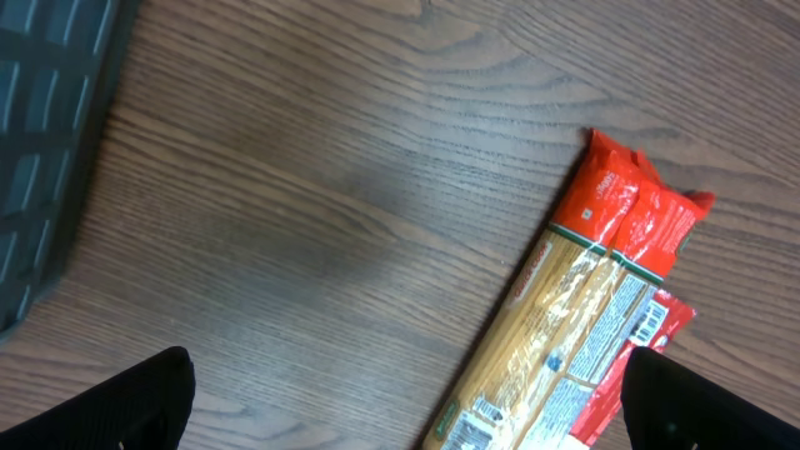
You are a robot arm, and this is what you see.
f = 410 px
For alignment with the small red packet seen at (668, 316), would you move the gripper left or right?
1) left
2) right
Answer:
2
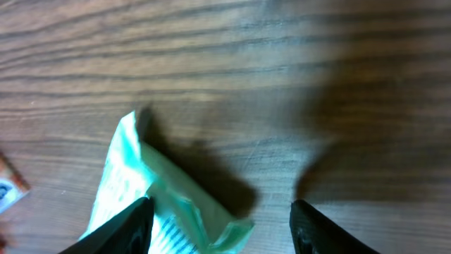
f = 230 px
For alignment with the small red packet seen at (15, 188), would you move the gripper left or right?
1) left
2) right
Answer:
1
